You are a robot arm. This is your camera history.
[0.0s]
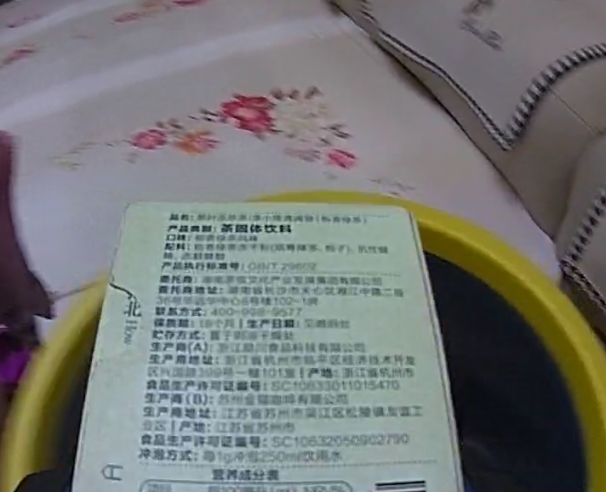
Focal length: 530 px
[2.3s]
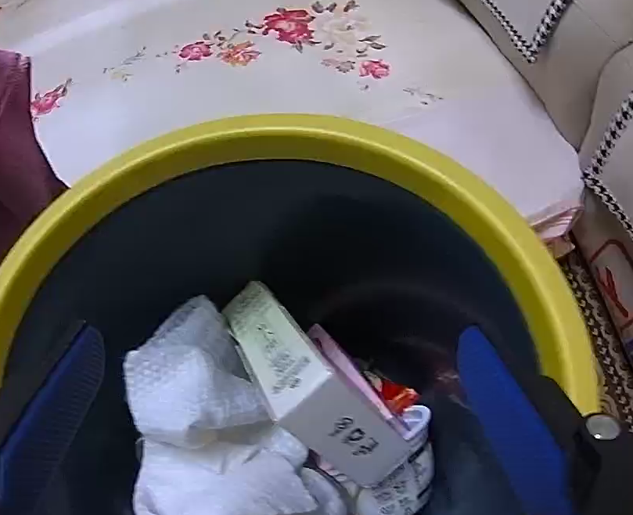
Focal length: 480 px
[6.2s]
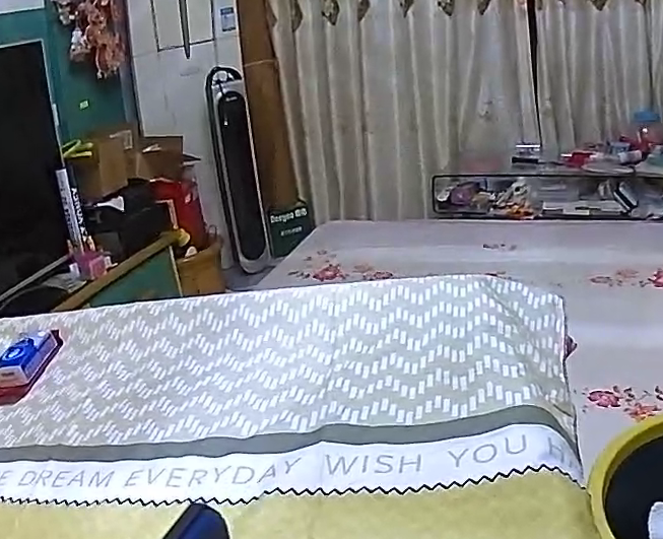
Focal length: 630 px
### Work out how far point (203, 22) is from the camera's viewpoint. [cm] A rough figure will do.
266 cm

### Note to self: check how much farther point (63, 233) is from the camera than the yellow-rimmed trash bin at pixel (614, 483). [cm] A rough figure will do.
179 cm

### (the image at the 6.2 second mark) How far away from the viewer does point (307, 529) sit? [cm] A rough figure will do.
36 cm

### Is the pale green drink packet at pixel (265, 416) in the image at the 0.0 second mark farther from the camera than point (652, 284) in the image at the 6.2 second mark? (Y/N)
N

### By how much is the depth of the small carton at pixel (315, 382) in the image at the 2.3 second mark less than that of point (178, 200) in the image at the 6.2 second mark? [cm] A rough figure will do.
241 cm

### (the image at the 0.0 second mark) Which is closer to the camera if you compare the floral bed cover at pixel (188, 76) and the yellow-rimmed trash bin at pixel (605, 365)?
The yellow-rimmed trash bin

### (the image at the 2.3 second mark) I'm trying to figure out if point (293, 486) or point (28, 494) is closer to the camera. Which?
Point (28, 494)

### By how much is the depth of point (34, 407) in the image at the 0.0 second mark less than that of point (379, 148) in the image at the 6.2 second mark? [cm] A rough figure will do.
286 cm

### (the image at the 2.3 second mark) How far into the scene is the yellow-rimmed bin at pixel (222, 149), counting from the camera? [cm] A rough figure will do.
19 cm

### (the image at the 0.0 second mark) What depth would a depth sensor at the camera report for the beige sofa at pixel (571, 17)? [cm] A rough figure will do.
72 cm

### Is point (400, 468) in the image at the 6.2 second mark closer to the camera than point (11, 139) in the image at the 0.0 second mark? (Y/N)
N

